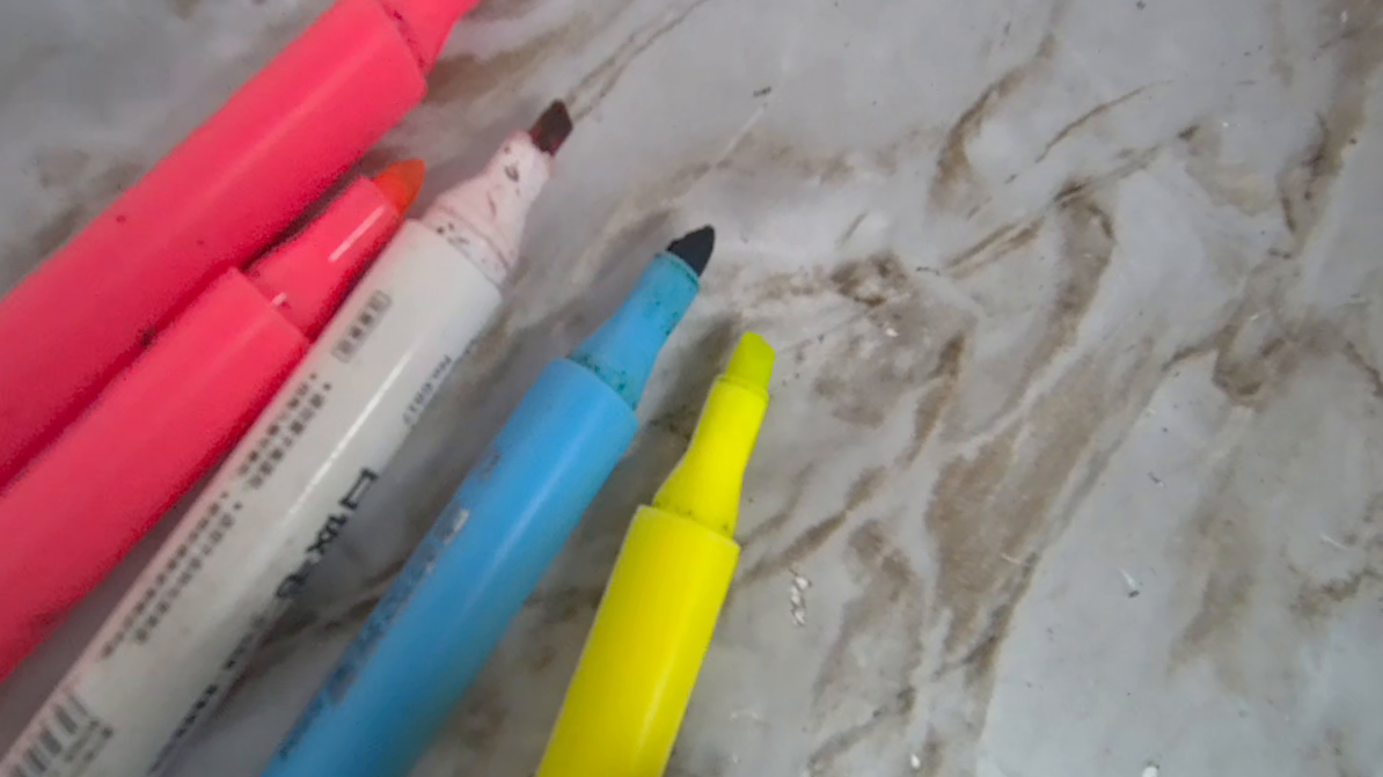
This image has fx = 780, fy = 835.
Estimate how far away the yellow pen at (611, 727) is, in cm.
9.3
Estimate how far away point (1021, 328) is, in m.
0.119
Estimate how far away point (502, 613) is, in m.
0.099
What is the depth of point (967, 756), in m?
0.113
